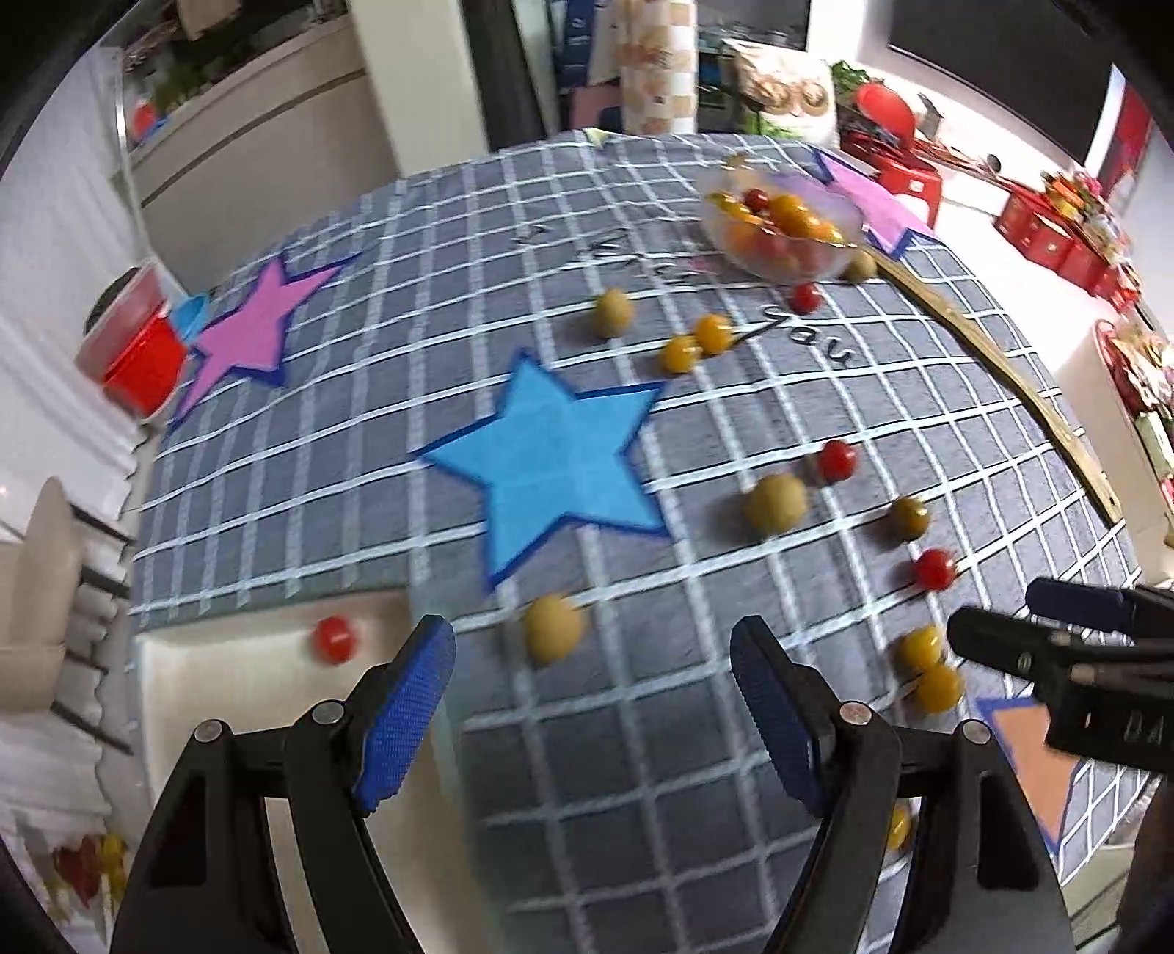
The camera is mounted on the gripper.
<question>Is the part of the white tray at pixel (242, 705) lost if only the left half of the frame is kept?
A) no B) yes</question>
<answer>A</answer>
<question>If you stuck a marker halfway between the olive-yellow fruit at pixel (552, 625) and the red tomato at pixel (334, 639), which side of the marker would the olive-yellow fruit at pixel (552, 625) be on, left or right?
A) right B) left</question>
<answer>A</answer>
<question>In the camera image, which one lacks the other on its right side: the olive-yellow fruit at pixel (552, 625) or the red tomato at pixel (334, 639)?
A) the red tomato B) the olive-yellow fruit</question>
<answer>B</answer>
